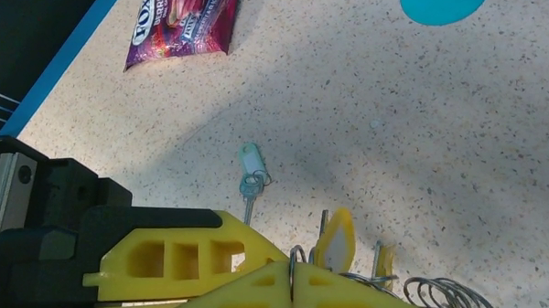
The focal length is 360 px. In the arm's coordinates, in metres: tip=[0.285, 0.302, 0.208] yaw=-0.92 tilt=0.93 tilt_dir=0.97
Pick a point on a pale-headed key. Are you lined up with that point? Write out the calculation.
Pale-headed key: at (252, 171)
Where the gripper would land if lowered vertically: (396, 293)
Offset right in the picture ≈ -0.117 m
Offset up in the picture ≈ 0.109 m
Picture right, in the arm's axes = (cos(yaw), sin(yaw)) = (cos(-0.92), sin(-0.92)) = (0.606, -0.796)
Picture up, in the arm's axes = (-sin(yaw), cos(yaw)) = (0.796, 0.606)
Move = offset right × picture right + offset up × picture up = -0.117 × (0.606, -0.796) + 0.109 × (0.796, 0.606) = (0.016, 0.159) m
New position = tip + move = (0.285, 0.302) + (0.016, 0.159) = (0.301, 0.461) m
Length of the move = √(0.016² + 0.159²) = 0.160 m
Lined up (within 0.02 m)? 0.160 ≥ 0.02, so no
